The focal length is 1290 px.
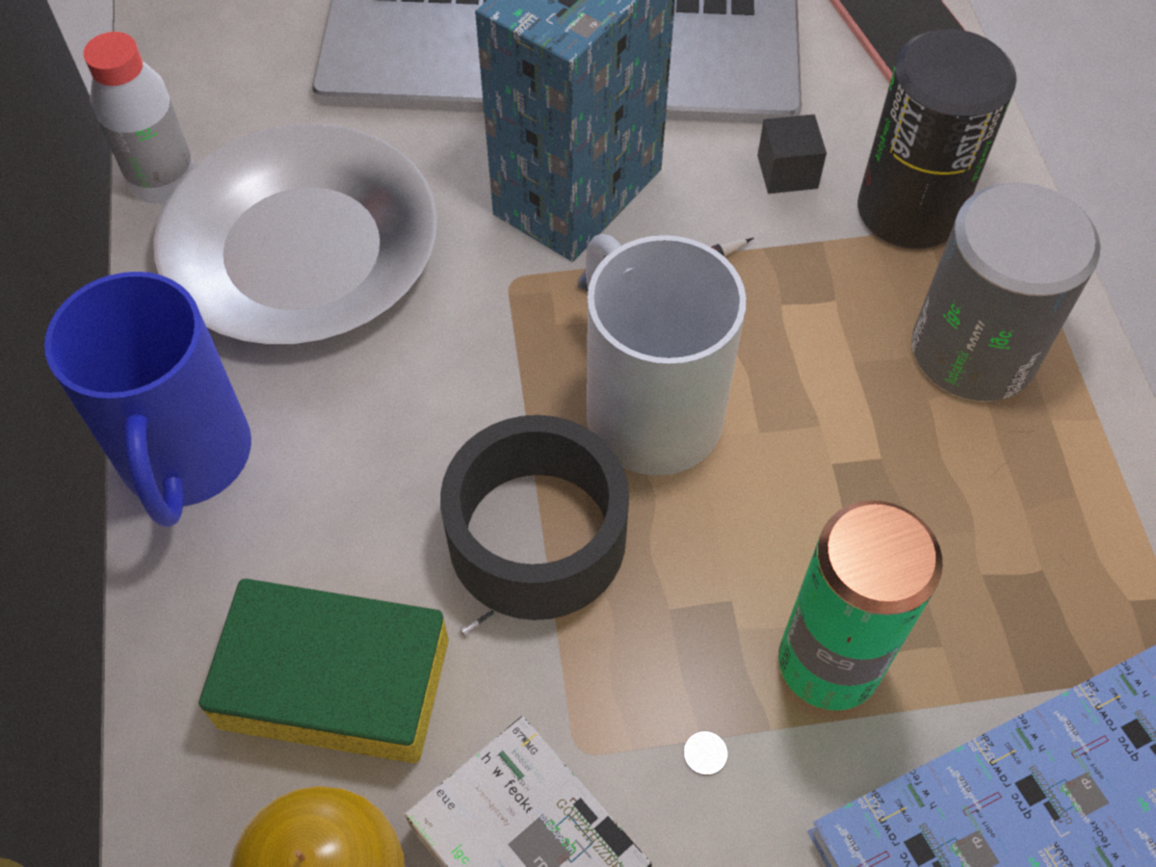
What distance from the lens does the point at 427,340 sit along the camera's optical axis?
0.76 metres

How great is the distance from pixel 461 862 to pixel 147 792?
16.4cm

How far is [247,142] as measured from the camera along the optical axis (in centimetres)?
81.3

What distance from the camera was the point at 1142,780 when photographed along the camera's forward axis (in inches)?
24.03

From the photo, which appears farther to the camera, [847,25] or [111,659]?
[847,25]

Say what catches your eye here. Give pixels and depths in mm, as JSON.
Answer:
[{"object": "mug", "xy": [666, 321], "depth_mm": 718}, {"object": "coin", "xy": [705, 753], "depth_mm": 635}]

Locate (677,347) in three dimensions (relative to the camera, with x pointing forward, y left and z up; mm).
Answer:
(736, -57, 49)

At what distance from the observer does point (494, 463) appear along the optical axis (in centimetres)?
68.9

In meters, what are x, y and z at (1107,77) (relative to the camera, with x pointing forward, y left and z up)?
(2.034, -0.836, 0.562)

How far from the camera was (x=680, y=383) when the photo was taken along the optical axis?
2.085 feet

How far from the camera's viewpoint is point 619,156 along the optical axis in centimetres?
76.3

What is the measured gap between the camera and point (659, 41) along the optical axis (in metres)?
0.72

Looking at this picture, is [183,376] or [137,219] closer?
[183,376]

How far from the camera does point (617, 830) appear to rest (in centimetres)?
59.0

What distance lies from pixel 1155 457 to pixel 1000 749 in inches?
8.32

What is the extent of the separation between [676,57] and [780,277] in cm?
18.5

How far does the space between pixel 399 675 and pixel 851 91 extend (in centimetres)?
50.1

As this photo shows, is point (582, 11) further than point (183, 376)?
Yes
